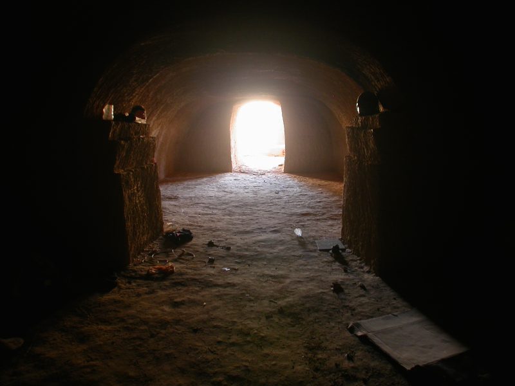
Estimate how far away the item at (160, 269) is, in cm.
548.2
